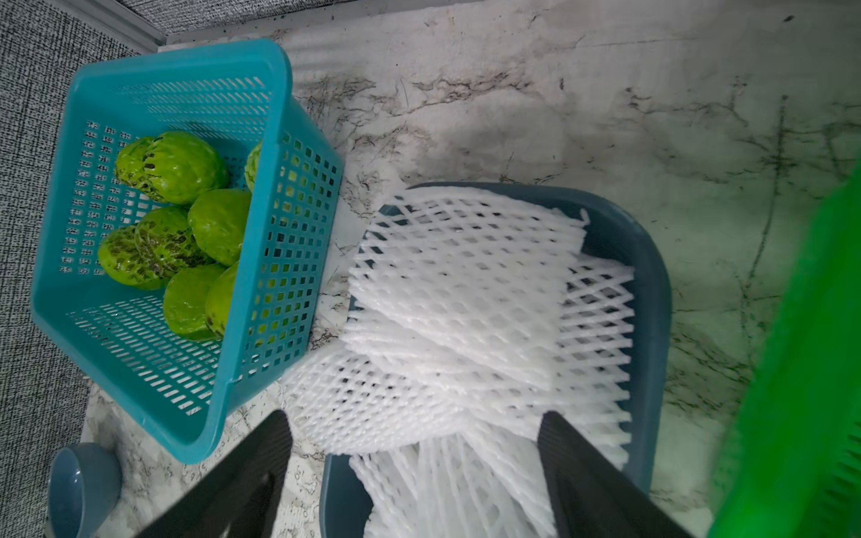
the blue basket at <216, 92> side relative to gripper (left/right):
left
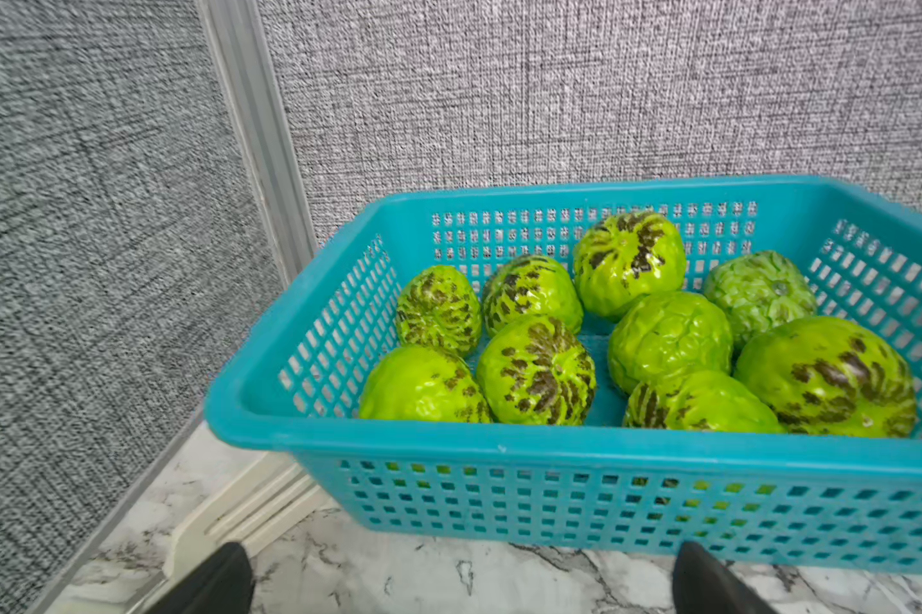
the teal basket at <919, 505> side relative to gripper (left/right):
right
